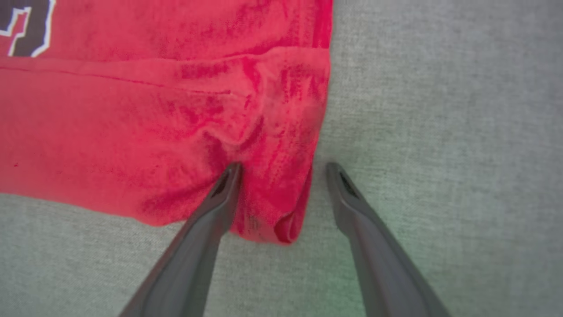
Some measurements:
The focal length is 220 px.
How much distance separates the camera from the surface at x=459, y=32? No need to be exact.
4 in.
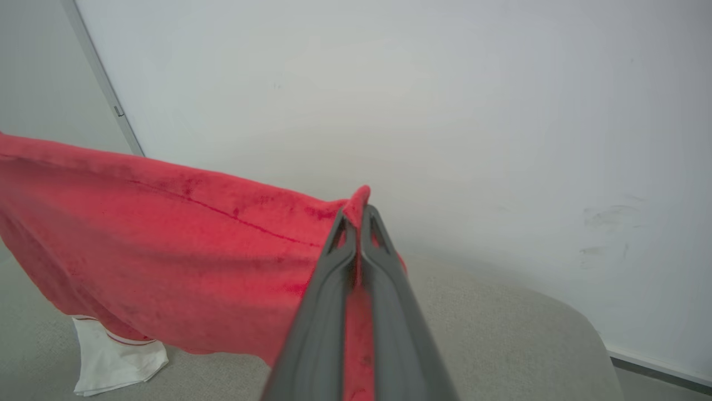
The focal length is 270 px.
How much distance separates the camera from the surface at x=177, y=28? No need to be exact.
26 in.
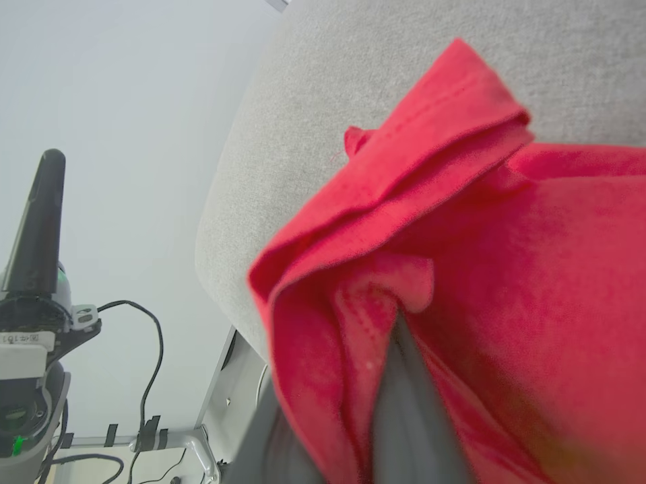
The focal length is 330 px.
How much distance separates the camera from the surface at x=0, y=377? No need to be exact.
7 in.
